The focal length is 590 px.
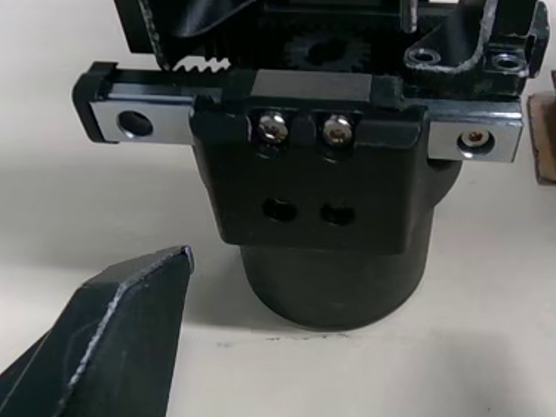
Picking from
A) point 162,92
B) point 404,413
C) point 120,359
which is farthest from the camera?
point 404,413

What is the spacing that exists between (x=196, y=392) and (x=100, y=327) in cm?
6.4

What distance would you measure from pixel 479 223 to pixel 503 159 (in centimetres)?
6.2

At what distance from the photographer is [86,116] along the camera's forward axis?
10.0cm

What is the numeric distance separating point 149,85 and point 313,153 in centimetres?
3.1

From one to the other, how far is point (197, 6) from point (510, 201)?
98 millimetres

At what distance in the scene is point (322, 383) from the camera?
0.125 m

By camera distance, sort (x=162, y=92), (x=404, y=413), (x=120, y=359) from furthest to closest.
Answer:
(x=404, y=413), (x=162, y=92), (x=120, y=359)

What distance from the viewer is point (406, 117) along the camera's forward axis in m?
0.081

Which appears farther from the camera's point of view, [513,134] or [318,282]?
[318,282]

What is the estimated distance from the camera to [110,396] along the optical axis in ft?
0.228

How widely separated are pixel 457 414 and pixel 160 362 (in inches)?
2.58

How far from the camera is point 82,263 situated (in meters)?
0.156

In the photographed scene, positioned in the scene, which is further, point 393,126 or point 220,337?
point 220,337

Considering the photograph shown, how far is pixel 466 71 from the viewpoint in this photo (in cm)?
8.6

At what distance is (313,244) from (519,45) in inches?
1.81

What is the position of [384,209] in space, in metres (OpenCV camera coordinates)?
(0.017, 0.000, 0.091)

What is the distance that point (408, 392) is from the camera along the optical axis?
0.122 meters

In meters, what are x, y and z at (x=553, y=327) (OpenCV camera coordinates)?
(0.064, 0.027, 0.127)

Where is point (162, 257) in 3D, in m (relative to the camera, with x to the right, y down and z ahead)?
(-0.017, 0.007, 0.091)

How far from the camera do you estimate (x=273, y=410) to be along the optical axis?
0.403 ft

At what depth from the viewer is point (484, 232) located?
0.148 metres

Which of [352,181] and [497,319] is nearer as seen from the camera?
[352,181]
